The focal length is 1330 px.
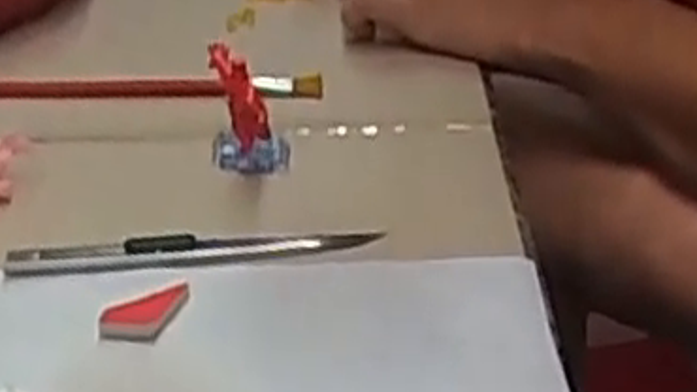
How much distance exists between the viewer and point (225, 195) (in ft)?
1.923

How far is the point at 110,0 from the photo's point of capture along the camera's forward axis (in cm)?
83.4

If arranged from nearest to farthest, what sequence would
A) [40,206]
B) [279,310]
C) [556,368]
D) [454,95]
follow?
[556,368]
[279,310]
[40,206]
[454,95]

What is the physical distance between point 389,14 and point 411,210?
10.7 centimetres

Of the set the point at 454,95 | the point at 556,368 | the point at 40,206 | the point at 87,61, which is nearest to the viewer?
the point at 556,368

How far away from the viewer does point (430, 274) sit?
1.623ft

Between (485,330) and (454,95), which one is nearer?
(485,330)

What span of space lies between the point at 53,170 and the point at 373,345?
19.1 centimetres

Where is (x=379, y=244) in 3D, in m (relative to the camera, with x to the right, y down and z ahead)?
(0.012, 0.019, 0.520)

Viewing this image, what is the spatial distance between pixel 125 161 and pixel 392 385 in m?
0.203

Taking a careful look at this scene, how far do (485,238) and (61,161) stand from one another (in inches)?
7.80

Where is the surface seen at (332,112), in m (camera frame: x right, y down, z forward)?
(-0.007, -0.039, 0.610)

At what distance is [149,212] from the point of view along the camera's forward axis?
0.592m

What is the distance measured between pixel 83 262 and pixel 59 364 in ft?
0.177

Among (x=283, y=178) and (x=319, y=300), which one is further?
(x=283, y=178)

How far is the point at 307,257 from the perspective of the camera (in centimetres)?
51.2

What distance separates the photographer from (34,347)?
1.568 ft

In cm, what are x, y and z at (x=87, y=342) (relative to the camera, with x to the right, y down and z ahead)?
(-9.3, 5.2, 47.1)

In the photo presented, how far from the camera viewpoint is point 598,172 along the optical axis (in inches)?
23.68

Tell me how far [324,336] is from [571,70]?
0.717 feet

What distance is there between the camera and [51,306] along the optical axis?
49.7 centimetres

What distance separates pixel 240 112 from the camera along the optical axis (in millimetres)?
555

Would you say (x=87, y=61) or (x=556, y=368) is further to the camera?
(x=87, y=61)
